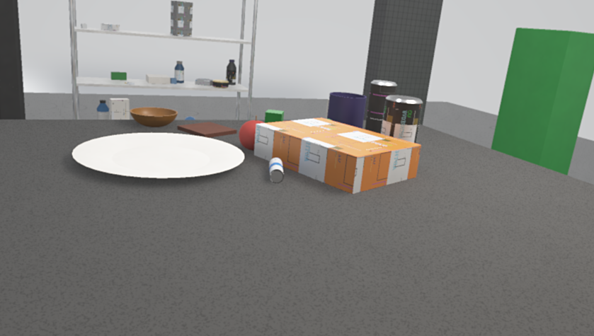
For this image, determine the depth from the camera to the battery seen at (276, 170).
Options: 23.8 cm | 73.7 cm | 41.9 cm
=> 73.7 cm
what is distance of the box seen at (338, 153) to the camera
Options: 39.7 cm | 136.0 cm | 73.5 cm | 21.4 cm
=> 73.5 cm
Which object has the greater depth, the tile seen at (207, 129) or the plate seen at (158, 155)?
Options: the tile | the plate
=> the tile
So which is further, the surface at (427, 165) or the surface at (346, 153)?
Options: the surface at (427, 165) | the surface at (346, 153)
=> the surface at (427, 165)
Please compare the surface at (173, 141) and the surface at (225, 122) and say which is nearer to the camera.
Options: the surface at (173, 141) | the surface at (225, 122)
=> the surface at (173, 141)
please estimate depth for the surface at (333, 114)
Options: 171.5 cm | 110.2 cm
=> 110.2 cm
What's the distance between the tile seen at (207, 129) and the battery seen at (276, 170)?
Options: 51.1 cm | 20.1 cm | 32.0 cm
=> 32.0 cm
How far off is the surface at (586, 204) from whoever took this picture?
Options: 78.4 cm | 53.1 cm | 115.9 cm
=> 78.4 cm
